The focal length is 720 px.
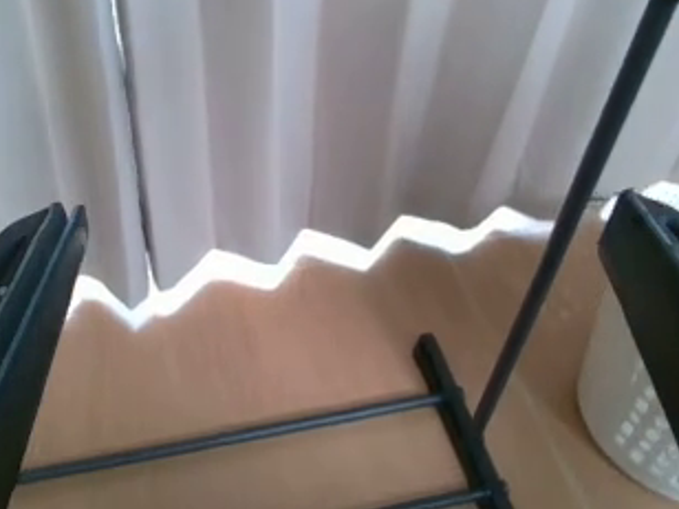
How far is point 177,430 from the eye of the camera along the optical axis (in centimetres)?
110.4

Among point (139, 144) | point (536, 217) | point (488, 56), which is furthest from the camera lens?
point (536, 217)

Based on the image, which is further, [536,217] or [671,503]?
[536,217]

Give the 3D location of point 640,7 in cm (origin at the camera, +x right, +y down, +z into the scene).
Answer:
(46.1, -38.1, 113.4)

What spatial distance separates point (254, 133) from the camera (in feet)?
3.554

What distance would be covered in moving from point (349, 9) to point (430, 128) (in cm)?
29.1

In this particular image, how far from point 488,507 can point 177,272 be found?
0.621 metres

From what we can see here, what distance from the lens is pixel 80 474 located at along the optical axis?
1037 mm

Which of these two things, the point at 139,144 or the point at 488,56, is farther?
the point at 488,56

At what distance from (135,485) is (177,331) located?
0.288 m

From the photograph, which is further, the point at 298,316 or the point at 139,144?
the point at 298,316

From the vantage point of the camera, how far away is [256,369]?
119.9 centimetres

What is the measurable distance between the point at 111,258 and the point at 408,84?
0.543 meters

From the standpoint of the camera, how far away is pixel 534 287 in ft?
2.808

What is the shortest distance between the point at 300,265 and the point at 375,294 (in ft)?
0.505

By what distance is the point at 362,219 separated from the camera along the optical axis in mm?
1300

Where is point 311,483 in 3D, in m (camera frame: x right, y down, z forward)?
(-0.042, 0.341, 1.069)

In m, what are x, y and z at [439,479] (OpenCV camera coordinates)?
(0.150, 0.339, 1.096)

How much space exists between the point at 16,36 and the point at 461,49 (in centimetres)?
64.4

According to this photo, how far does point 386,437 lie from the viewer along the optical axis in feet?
3.725

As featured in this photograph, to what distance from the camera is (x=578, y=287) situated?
55.46 inches

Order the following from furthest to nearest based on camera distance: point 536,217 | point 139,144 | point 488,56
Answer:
point 536,217, point 488,56, point 139,144

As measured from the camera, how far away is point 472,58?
1139 mm
